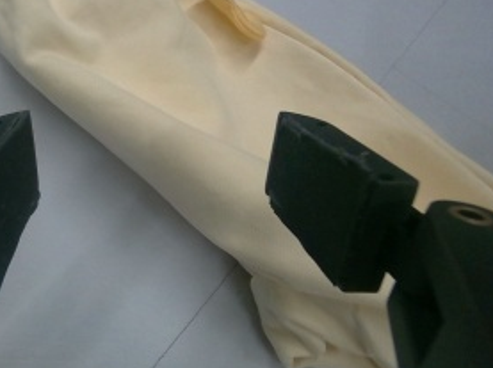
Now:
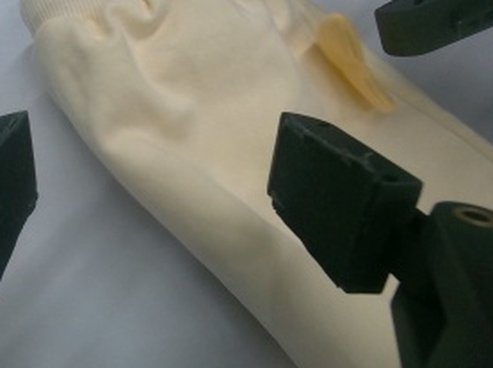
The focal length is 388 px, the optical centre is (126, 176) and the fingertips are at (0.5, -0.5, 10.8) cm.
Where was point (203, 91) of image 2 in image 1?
[106, 26]
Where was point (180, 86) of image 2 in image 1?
[88, 23]
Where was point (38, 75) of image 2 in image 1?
out of view
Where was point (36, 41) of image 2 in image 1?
out of view
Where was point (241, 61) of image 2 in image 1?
[134, 3]
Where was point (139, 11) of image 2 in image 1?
out of view
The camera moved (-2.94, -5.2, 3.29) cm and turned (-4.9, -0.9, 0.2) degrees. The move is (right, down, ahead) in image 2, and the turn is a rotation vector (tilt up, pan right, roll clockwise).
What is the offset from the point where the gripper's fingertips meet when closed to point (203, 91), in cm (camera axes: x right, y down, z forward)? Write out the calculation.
Same point in image 1: (106, 26)
Lens distortion: small
Corrected for the turn = (106, 26) rotated by (4.9, 0.9, -0.2) degrees = (111, -13)
Shift in y = -13 - 91 = -104 px
Pixels from centre = -13 - 176 = -189 px
Depth = (focal length × move down - pixels from centre × move ahead) / shift = (388 × (-5.2) - (-189) × 3.29) / (-104) = (-2017.6 - (-621.81)) / (-104) = -1395.79 / (-104) = 13.4 cm
Right of the camera = (x - centre x) × depth / focal length = (203 - 126) × 13.4 / 388 = 2.7 cm
Down from the camera = (y - centre y) × depth / focal length = (91 - 176) × 13.4 / 388 = -2.9 cm
Offset = (right, down, depth) - fingertips = (2.7, -2.9, 13.4) - (0.5, -0.5, 10.8) = (2.2, -2.4, 2.6) cm
If I closed now, would that point be between the fingertips? no
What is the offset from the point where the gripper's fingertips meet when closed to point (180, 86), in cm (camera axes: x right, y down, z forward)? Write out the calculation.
Same point in image 1: (88, 23)
Lens distortion: small
Corrected for the turn = (88, 23) rotated by (4.9, 0.9, -0.2) degrees = (92, -16)
Shift in y = -16 - 86 = -102 px
Pixels from centre = -16 - 176 = -192 px
Depth = (focal length × move down - pixels from centre × move ahead) / shift = (388 × (-5.2) - (-192) × 3.29) / (-102) = (-2017.6 - (-631.68)) / (-102) = -1385.92 / (-102) = 13.6 cm
Right of the camera = (x - centre x) × depth / focal length = (180 - 126) × 13.6 / 388 = 1.9 cm
Down from the camera = (y - centre y) × depth / focal length = (86 - 176) × 13.6 / 388 = -3.2 cm
Offset = (right, down, depth) - fingertips = (1.9, -3.2, 13.6) - (0.5, -0.5, 10.8) = (1.4, -2.7, 2.8) cm
If I closed now, would that point be between the fingertips? no
